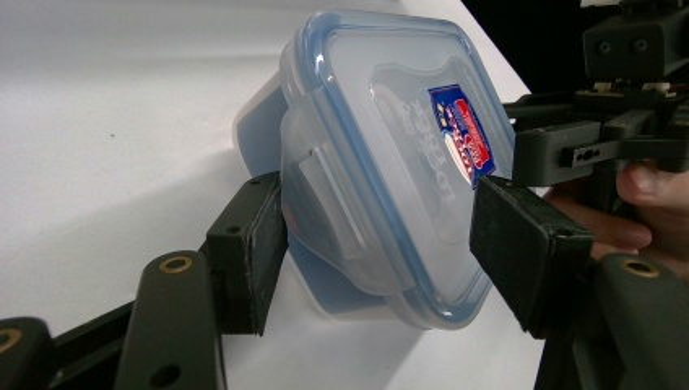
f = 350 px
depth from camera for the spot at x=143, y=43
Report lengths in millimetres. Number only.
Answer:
133
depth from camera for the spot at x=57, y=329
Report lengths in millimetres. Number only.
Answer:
83
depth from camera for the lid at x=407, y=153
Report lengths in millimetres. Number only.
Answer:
92
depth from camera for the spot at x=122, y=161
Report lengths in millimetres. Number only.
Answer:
109
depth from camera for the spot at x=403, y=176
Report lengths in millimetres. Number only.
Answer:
89
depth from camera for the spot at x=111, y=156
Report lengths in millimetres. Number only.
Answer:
107
